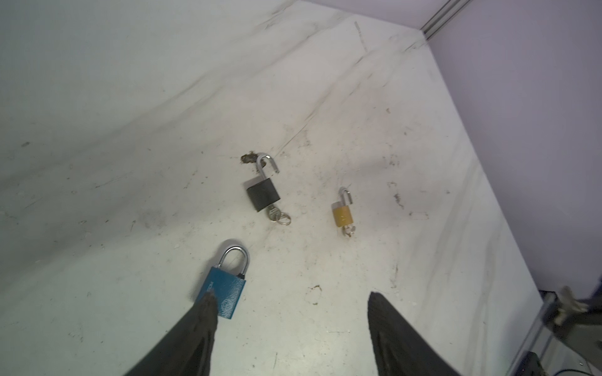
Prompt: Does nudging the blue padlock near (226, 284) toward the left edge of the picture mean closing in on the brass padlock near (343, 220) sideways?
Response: no

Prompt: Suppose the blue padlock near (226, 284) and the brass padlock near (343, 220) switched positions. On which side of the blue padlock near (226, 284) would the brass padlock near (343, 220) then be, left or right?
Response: left

